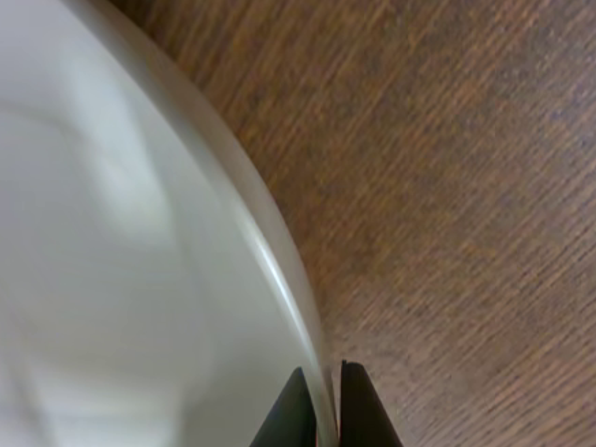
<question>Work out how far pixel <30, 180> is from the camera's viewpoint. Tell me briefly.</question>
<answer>11.1 centimetres, roughly.</answer>
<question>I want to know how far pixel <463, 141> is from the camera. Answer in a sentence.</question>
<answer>It's about 8.7 centimetres away.</answer>
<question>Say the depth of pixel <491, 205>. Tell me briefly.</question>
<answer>Roughly 9.0 centimetres from the viewpoint.</answer>
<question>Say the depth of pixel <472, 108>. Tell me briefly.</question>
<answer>Approximately 8.4 centimetres.</answer>
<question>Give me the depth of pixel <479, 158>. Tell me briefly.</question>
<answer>8.7 centimetres from the camera.</answer>
